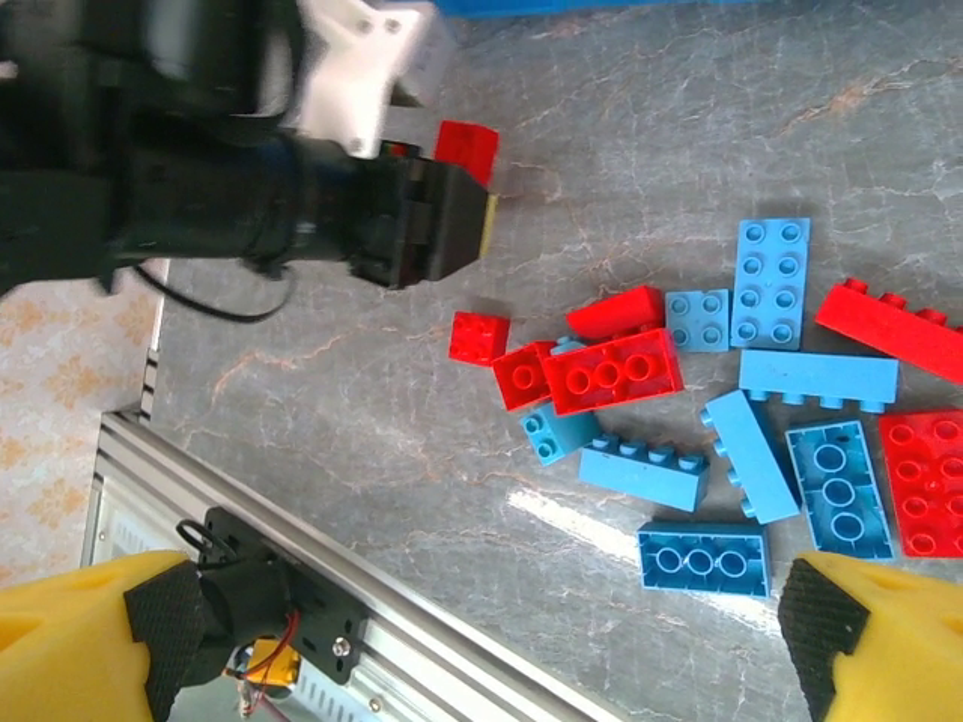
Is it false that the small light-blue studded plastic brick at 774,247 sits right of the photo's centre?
no
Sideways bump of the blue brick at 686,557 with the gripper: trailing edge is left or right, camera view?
left
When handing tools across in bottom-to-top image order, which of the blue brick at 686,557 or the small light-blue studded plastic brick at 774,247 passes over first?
the blue brick
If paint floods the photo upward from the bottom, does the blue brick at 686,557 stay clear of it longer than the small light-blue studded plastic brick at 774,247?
no
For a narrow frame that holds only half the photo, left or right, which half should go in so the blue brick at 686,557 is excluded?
left
